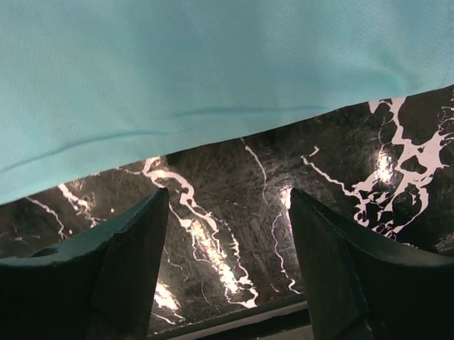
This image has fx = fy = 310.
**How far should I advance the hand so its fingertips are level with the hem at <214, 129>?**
around 1.1 in

